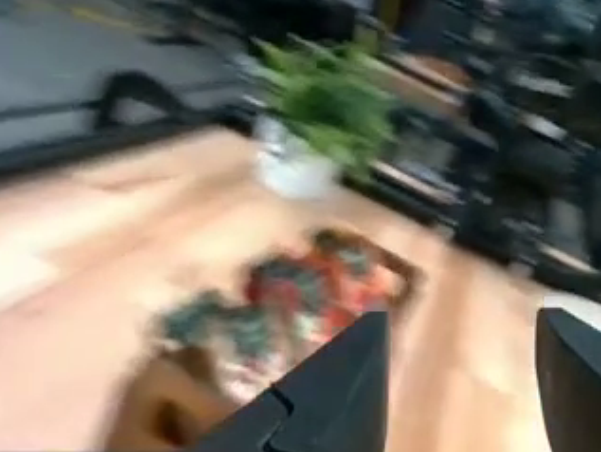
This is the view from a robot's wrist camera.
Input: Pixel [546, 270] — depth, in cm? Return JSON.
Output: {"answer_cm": 72.0}
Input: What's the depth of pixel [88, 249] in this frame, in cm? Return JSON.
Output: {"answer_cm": 42.2}
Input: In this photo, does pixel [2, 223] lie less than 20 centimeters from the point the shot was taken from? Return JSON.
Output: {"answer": false}
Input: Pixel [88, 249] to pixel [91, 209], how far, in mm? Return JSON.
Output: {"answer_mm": 55}
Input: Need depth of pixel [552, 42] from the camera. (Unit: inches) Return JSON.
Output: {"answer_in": 21.7}
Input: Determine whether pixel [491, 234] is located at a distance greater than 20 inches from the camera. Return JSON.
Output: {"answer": true}
